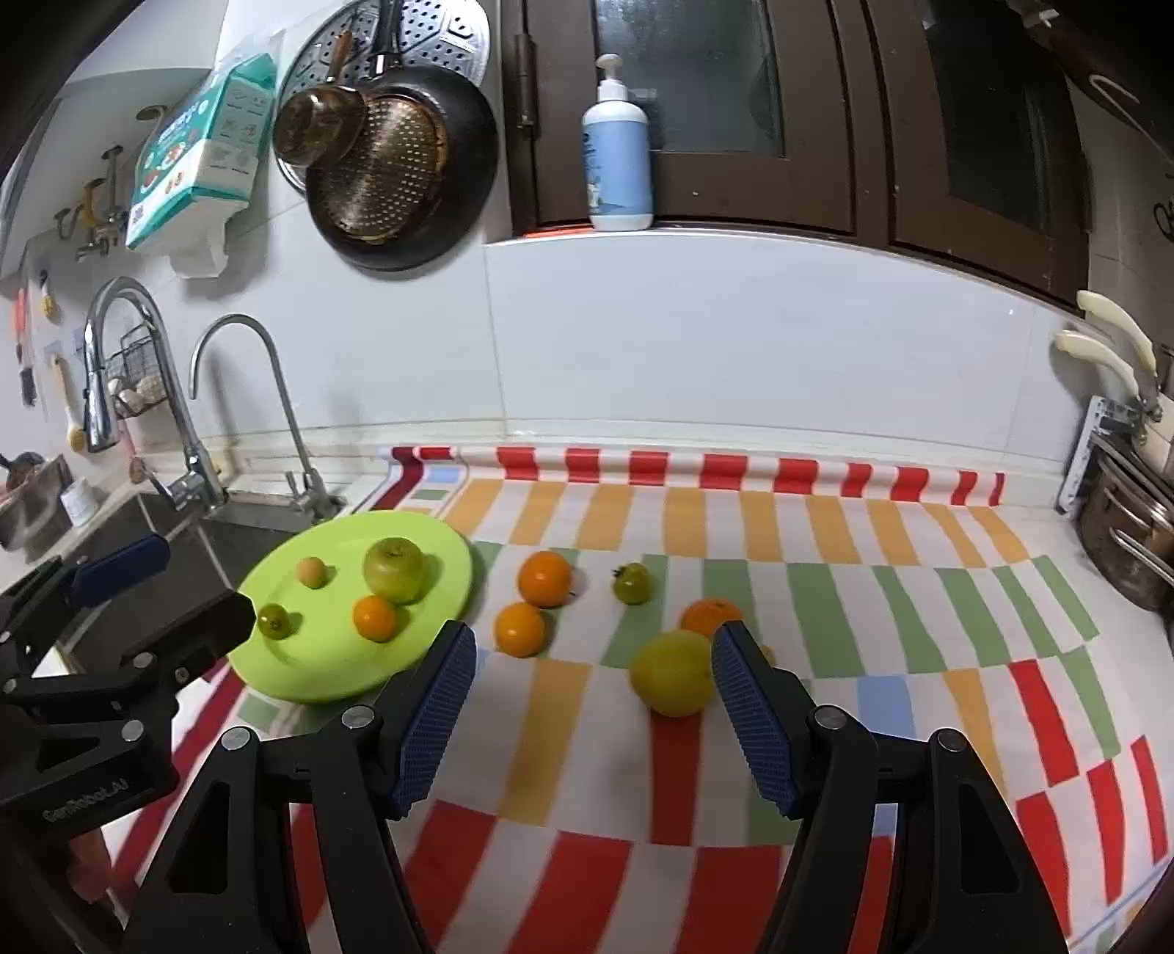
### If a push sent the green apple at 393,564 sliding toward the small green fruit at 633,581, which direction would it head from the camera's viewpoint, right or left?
right

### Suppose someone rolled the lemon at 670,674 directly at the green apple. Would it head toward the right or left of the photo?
left

